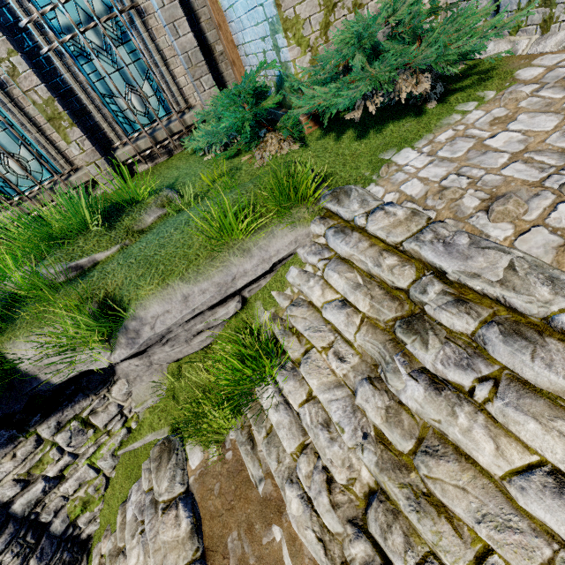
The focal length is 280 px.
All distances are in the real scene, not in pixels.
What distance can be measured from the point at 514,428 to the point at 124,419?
5.59 metres

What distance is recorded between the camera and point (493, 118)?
3387 millimetres

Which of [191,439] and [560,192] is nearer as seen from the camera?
[560,192]

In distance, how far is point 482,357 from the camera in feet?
7.42

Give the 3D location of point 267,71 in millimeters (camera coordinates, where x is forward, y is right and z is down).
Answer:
(5414, -279, -4052)

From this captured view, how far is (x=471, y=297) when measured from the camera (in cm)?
242

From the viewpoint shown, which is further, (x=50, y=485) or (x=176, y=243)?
(x=50, y=485)

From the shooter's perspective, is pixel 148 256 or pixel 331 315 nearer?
pixel 331 315

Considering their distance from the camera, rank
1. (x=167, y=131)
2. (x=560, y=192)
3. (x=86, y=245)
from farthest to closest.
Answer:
1. (x=167, y=131)
2. (x=86, y=245)
3. (x=560, y=192)

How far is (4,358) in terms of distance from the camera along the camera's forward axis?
3.90 m

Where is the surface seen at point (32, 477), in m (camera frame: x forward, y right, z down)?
(4.48, -3.97, 3.09)

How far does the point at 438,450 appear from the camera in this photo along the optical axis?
90.1 inches

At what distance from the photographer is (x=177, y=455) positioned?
421 centimetres

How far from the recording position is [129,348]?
3.79 m

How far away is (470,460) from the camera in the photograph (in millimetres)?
2184

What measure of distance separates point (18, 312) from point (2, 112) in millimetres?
4552

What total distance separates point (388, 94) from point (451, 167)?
129 centimetres

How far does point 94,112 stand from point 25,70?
3.75 feet

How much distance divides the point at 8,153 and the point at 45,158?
64 centimetres

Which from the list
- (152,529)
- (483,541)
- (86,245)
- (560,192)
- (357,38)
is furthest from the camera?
(86,245)

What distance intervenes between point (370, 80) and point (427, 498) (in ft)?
14.1

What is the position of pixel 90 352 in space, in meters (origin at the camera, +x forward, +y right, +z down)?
(3.61, -2.45, 0.90)

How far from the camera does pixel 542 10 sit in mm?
3680
